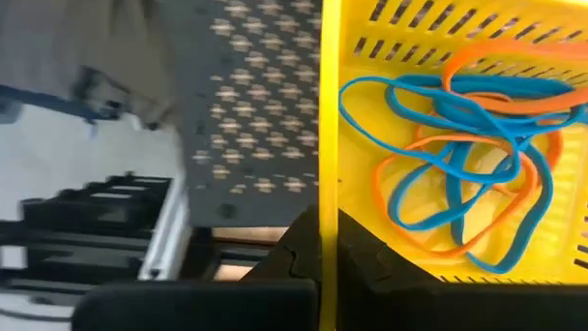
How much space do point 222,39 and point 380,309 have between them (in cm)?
14.7

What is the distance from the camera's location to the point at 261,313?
0.111 feet

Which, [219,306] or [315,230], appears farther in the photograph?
[315,230]

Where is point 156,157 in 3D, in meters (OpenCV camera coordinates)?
(-0.408, -0.024, 0.930)

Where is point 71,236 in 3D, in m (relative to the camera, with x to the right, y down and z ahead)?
(-0.247, 0.079, 0.347)

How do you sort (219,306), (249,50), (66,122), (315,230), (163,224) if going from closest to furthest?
(219,306)
(315,230)
(249,50)
(163,224)
(66,122)

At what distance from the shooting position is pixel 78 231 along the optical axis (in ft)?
1.141

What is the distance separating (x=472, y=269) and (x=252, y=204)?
0.471 feet

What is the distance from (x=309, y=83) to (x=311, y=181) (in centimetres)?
5.1

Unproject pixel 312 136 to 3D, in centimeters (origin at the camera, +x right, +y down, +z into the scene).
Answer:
(1.0, -1.5, 16.5)

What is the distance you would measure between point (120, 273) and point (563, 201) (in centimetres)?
40.7

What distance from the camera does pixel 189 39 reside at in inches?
6.31

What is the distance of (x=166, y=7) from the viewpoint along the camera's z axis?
0.159 meters

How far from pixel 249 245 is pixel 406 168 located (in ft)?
0.650

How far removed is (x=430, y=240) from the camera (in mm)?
188

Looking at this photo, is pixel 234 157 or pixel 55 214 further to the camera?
pixel 55 214

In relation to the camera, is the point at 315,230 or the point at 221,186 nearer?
the point at 315,230

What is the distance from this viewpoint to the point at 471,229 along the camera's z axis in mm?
193

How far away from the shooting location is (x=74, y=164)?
97.2 cm

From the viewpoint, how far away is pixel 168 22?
160 millimetres

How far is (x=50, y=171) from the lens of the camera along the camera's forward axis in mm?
981

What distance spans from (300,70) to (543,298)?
5.56 inches

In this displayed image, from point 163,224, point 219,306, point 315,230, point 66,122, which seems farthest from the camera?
point 66,122
